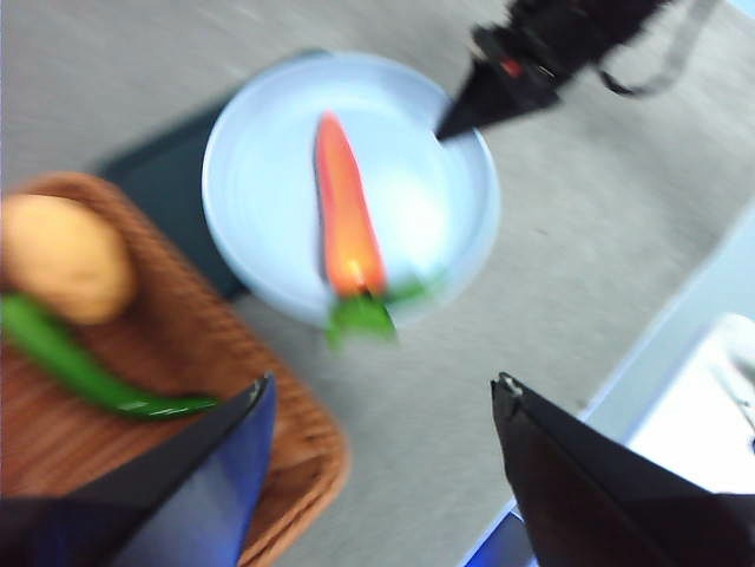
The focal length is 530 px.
If someone viewed this photo upside down, would the carrot look higher than the green pepper located at column 35, row 331 to them?
No.
To get closer to the green pepper located at column 35, row 331, which way should the gripper slide sideways in the camera's view, right or left?
Left.
Calling sorted(objects, key=lambda o: o.y) on pixel coordinates with y pointing down, which is last, the carrot or the green pepper located at column 35, row 331?
The green pepper.
If a strip of tape covers one side edge of the picture far enough to hide the green pepper located at column 35, row 331 but not the carrot, which edge is it on: left or right?
Left.
Pushing it toward the image centre, which direction does the brown wicker basket located at column 179, row 341 go: right or left?
Right.
